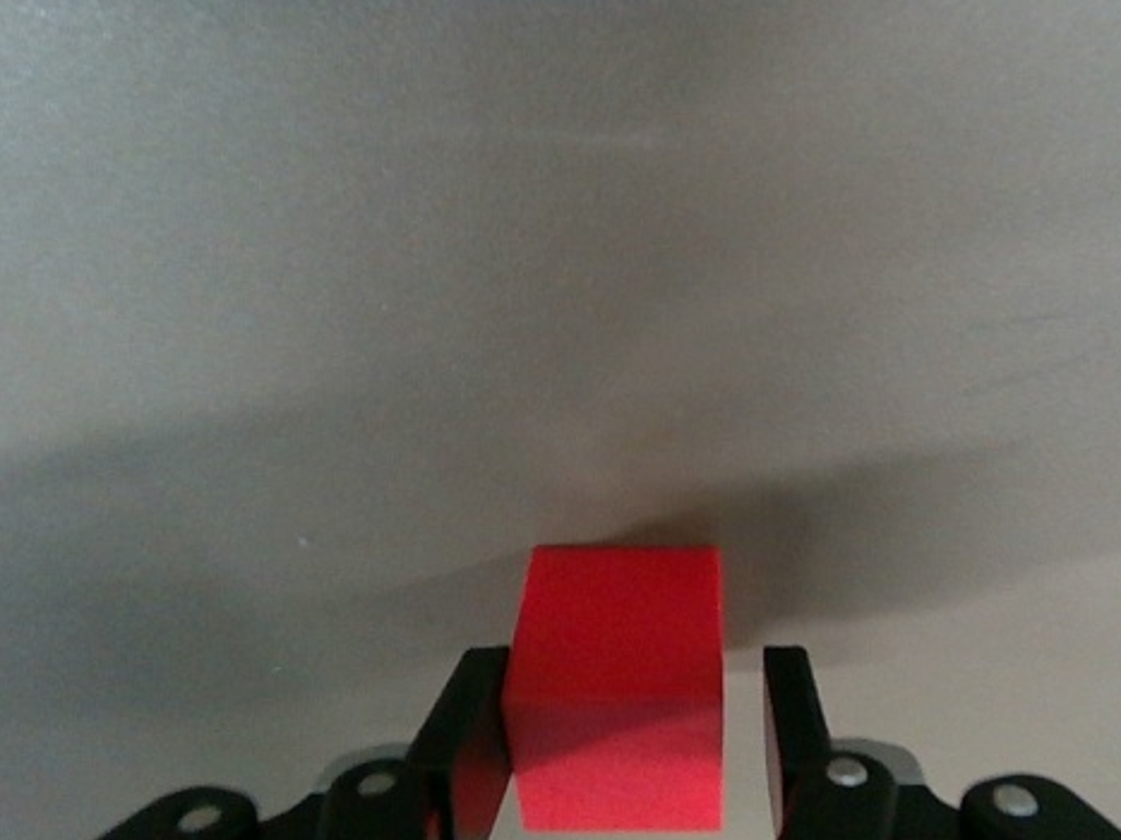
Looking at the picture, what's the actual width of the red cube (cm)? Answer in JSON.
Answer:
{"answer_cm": 3.4}
